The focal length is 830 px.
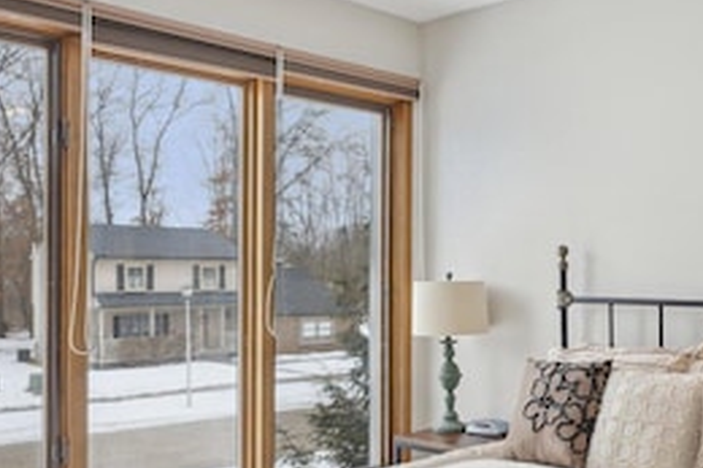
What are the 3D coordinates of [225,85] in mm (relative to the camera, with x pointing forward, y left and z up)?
(3842, 510, 626)

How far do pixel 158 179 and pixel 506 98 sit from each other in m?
1.59

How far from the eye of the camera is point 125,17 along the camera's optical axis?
3.41 metres

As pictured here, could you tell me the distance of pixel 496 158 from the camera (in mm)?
3989

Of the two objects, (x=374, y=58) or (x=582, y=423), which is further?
(x=374, y=58)

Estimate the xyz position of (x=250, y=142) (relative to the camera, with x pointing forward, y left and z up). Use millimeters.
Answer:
(3870, 417, 391)

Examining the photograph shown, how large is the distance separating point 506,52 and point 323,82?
0.87m

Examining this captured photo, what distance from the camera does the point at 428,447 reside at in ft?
11.5

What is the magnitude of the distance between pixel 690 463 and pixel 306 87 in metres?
2.52

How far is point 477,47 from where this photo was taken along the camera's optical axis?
412 cm

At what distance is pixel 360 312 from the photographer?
4260 mm

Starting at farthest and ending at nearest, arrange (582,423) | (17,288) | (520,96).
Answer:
(520,96)
(17,288)
(582,423)

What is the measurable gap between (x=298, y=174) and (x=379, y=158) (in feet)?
1.82

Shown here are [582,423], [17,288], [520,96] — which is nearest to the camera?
[582,423]

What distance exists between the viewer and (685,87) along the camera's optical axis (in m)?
3.21

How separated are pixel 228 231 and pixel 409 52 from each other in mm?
1358

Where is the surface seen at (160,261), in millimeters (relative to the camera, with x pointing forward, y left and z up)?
(3591, 746, -123)

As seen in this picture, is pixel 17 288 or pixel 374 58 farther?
pixel 374 58

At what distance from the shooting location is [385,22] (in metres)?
4.28

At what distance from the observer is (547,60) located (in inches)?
149

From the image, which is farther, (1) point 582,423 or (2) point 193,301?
(2) point 193,301

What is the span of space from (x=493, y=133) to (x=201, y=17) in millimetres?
1372

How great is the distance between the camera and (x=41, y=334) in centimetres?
332
